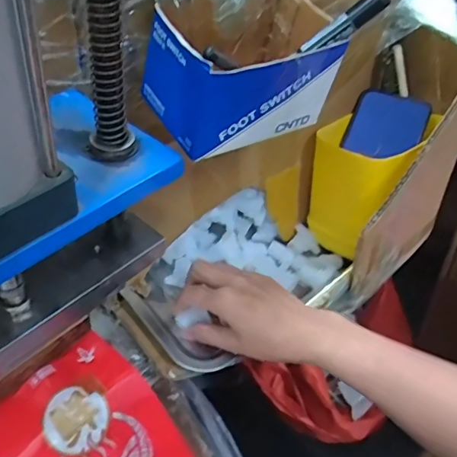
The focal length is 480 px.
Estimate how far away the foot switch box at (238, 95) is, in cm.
34.9
